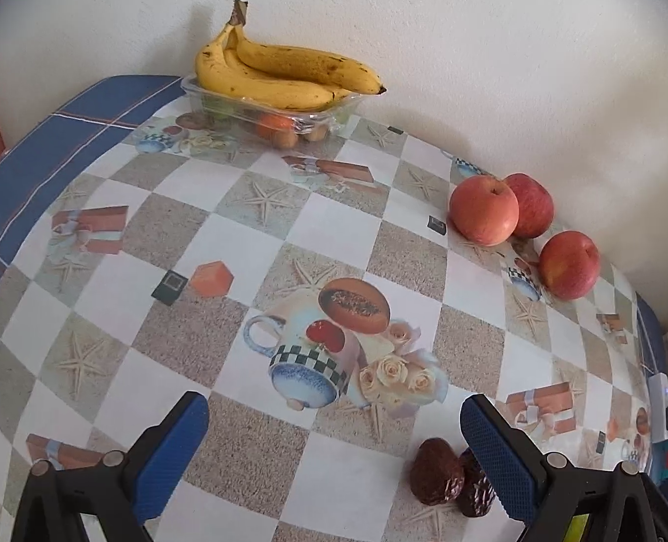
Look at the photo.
Q: Range to point [264, 110]?
A: 25.9 centimeters
Q: Find the real distance, not the image one, between point [264, 110] and point [355, 505].
A: 32.8 centimeters
Q: ok so point [94, 245] and point [355, 505], which one is further away from the camera in this shot
A: point [94, 245]
Q: Please report the distance between the lens and point [187, 353].
A: 17.2 centimeters
Q: how far apart point [254, 411] and point [187, 353]
A: 5.7 centimeters
